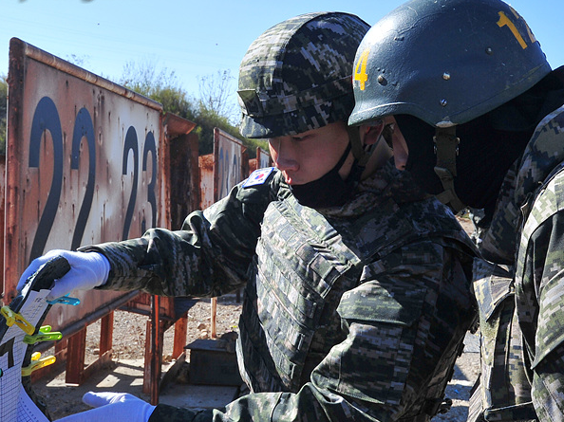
<question>What is the distance between the camera and pixel [395, 291]?</question>
<answer>116.0 cm.</answer>
<question>How far is pixel [309, 40] to the gray steel helmet at [445, 59]?</question>
<answer>37.5 cm.</answer>
<question>Ranking the gray steel helmet at [445, 59] and pixel [164, 266] by distance from the camera, which comes out farther?</question>
<answer>Pixel [164, 266].</answer>
<question>pixel [479, 27] or pixel [309, 40] nearer to camera</question>
<answer>Pixel [479, 27].</answer>
<question>how far is it pixel [395, 291] to pixel [479, 27]</question>
<answer>44.8 cm.</answer>
